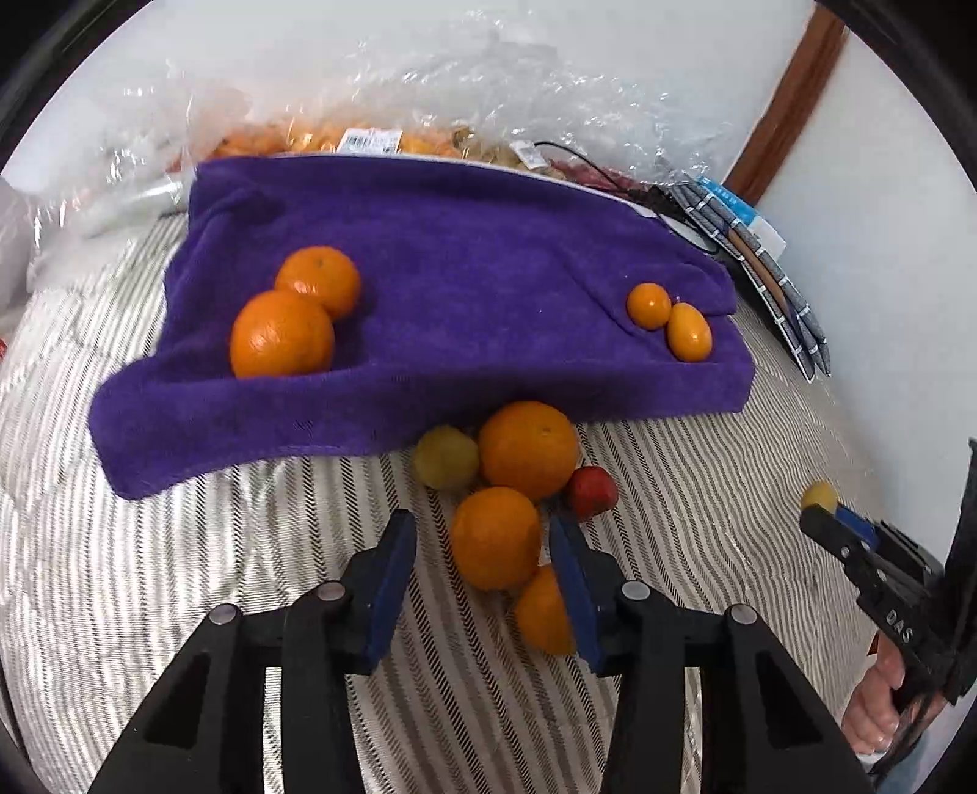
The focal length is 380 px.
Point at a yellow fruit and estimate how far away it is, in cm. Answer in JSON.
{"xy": [446, 458], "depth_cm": 13.2}
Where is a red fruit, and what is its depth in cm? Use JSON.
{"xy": [591, 492], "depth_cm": 14.1}
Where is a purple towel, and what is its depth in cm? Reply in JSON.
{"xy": [464, 257], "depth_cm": 22.4}
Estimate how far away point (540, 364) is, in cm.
14.4
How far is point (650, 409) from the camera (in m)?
0.186
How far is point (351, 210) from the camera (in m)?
0.221
